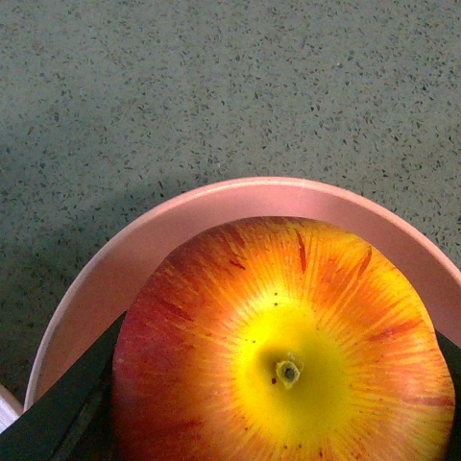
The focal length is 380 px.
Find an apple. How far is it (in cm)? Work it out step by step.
Location: (276, 340)
Endpoints: (118, 339), (435, 339)
Apparent size = 435 - 118 = 317 px
True size ≈ 5.9 cm
Depth = focal length · true size / apparent size = 380 · 5.9 / 317 = 7.1 cm
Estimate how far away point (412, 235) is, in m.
0.11
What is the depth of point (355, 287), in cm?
7.1
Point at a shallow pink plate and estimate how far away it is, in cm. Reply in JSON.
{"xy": [145, 235], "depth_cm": 11.5}
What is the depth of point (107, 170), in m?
0.18
